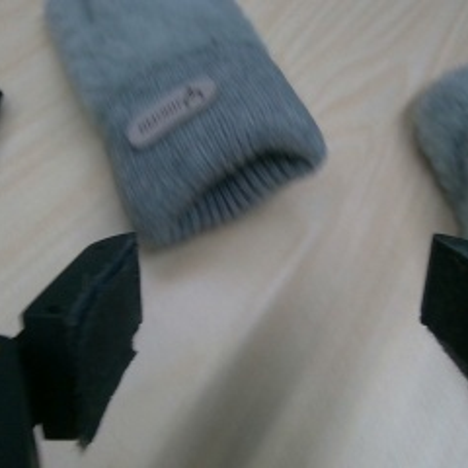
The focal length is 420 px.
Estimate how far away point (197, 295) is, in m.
0.162
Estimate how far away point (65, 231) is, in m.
0.171
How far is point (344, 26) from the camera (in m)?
0.258
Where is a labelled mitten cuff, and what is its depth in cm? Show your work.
Pixel: (207, 147)
Opposite edges: (118, 180), (293, 93)
Apparent span = √((293 - 118)² + (180 - 93)²) = 195 px
True span ≈ 7.3 cm
Distance = focal length × true span / apparent span = 420 × 7.3 / 195 = 15.7 cm
